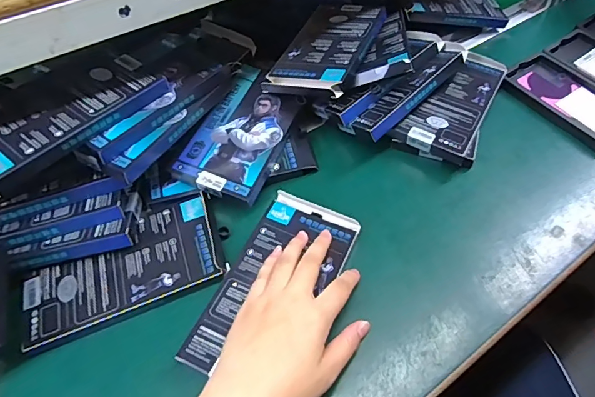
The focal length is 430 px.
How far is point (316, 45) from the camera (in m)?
0.518
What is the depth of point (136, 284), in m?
0.391
